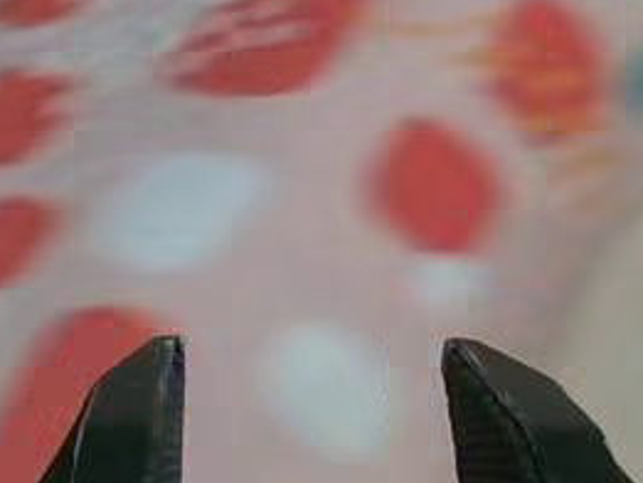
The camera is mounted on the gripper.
Operator: Which of the spot at (316, 109) and the spot at (466, 358) is at the front, depth-wise?
Robot: Going with the spot at (466, 358).
Operator: hey which is further back, the spot at (272, 299) or the spot at (597, 306)
Robot: The spot at (597, 306) is more distant.
Operator: So how far away from us is the spot at (188, 262) in this picture?
Robot: The spot at (188, 262) sits about 33.5 cm away.
Operator: Which has the lower depth value, the spot at (560, 99) or the spot at (257, 380)?
Robot: Going with the spot at (257, 380).
